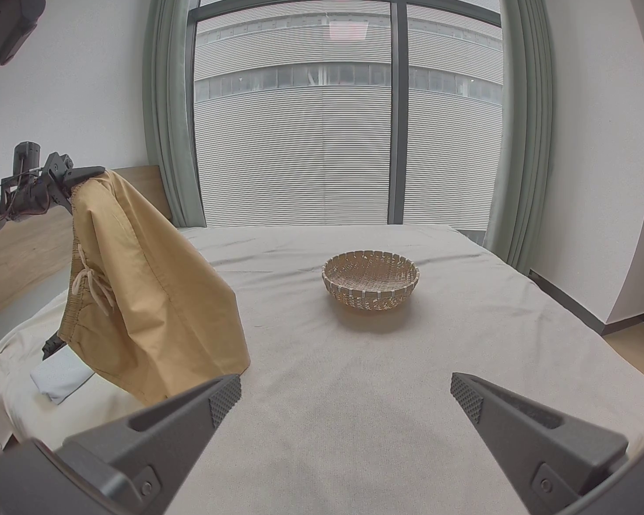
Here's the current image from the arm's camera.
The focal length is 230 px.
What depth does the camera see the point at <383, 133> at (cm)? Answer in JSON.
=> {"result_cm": 136}
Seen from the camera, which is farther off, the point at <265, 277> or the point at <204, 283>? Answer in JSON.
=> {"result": "point at <265, 277>"}
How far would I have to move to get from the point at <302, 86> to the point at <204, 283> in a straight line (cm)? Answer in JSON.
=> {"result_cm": 146}
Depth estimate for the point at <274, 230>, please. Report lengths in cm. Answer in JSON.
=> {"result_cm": 137}
